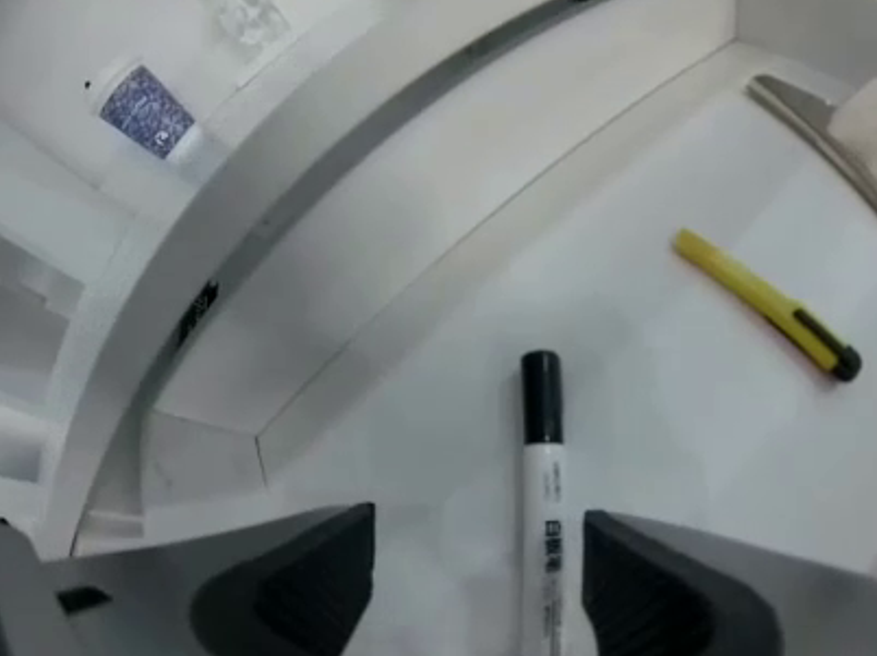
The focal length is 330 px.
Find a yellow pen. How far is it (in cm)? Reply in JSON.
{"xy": [779, 310], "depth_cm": 10.6}
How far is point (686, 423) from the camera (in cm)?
11.4
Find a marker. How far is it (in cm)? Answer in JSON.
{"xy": [550, 550], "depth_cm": 10.9}
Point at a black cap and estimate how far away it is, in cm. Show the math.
Pixel: (542, 386)
Opposite edges: (542, 351), (542, 441)
Apparent size = 441 − 351 = 90 px
True size ≈ 3.6 cm
Depth = focal length × true size ÷ apparent size = 330 × 3.6 ÷ 90 = 13.2 cm
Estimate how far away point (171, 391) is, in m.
0.144
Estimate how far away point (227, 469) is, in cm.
16.4
